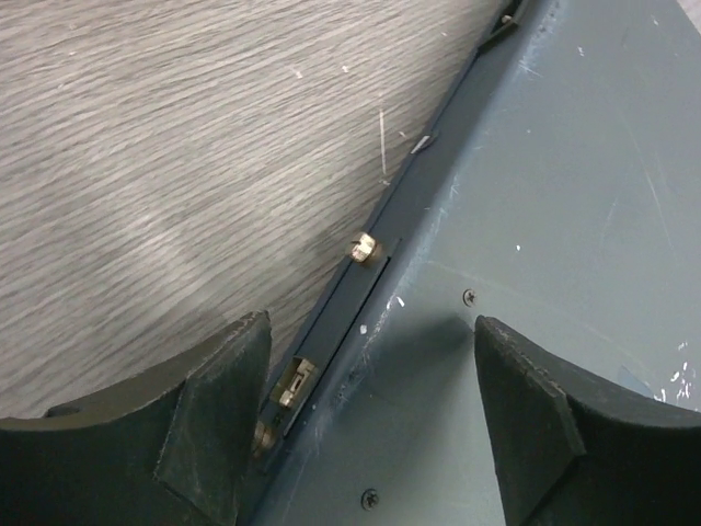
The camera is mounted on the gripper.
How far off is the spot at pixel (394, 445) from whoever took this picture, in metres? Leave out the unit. 0.137
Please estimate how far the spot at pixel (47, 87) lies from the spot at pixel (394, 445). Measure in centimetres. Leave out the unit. 15.1
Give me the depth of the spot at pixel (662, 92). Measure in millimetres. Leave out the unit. 211
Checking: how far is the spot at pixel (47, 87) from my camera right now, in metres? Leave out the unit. 0.149
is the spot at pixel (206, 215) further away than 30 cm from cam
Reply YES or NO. NO
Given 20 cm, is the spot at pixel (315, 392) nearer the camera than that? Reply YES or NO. YES
